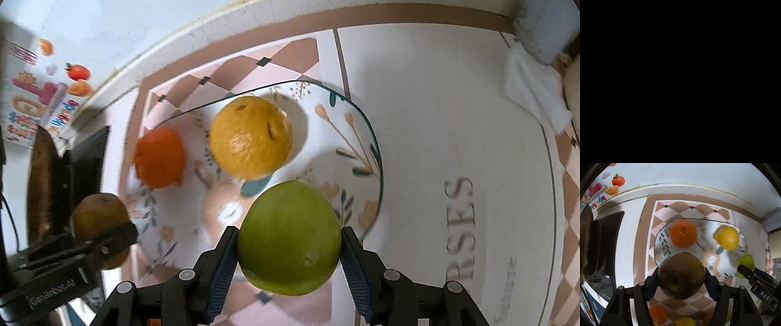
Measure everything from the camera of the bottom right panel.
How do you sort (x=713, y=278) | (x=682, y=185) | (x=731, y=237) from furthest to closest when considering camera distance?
(x=682, y=185) → (x=731, y=237) → (x=713, y=278)

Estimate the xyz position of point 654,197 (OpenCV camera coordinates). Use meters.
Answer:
(-0.097, -0.188, 0.227)

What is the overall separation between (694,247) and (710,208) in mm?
157

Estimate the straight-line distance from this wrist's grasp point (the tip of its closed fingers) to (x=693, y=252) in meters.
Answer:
0.089

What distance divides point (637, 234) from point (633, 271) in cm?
11.8

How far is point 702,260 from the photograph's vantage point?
0.682ft

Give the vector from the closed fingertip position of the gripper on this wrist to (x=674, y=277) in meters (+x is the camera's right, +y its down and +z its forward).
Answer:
(-0.006, -0.005, -0.055)

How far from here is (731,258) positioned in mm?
210

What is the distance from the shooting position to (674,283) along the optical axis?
75mm

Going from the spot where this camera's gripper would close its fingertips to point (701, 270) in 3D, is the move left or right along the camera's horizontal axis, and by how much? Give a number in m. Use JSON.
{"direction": "right", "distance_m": 0.023}

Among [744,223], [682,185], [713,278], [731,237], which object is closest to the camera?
[713,278]

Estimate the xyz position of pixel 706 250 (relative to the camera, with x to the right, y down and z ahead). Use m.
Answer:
(0.073, 0.006, 0.211)

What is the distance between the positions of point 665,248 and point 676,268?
128 mm

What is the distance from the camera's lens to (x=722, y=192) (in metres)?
0.199

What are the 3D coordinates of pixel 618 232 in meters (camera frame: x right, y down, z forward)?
(-0.231, -0.057, 0.211)

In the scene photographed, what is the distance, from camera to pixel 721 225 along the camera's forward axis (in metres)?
0.213

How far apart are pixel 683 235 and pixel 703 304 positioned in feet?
0.767

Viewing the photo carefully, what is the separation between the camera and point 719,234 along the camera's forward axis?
0.581 ft

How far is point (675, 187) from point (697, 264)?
259 millimetres

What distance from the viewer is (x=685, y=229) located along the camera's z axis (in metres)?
0.164

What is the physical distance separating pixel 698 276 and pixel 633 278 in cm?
22.4

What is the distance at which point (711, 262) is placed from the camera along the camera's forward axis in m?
0.208

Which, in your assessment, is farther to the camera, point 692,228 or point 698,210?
point 698,210

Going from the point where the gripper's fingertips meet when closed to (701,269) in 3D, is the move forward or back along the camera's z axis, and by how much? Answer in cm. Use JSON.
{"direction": "back", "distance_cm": 4.7}

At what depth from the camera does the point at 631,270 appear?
0.203 m

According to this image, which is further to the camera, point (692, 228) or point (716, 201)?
point (716, 201)

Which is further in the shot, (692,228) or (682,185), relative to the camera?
(682,185)
